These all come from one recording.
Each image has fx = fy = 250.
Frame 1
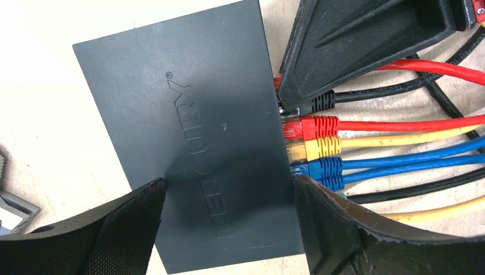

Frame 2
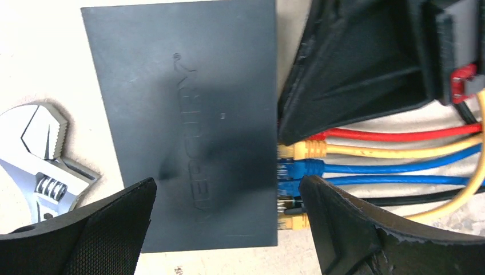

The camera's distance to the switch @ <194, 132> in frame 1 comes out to 14.3 cm.
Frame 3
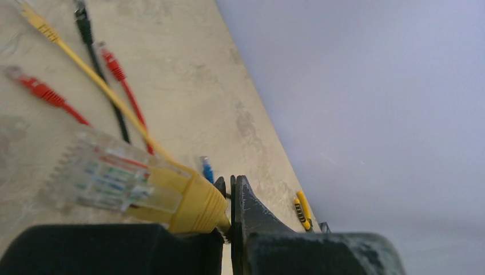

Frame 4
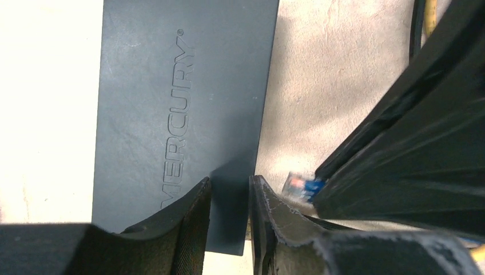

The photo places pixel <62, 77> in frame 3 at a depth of 23.2 cm.
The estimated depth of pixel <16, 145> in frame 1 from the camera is 17.2 cm.
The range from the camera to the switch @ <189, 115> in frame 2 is 14.4 cm.
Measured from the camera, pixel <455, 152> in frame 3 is 54.7 cm away.
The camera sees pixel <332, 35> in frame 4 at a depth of 16.0 cm.
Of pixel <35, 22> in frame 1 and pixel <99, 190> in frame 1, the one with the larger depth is pixel <99, 190> in frame 1.
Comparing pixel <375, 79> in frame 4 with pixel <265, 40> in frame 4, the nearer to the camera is pixel <265, 40> in frame 4.
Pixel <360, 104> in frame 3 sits 58.6 cm from the camera.
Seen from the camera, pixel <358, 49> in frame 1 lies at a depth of 11.9 cm.
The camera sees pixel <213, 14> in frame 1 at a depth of 12.6 cm.
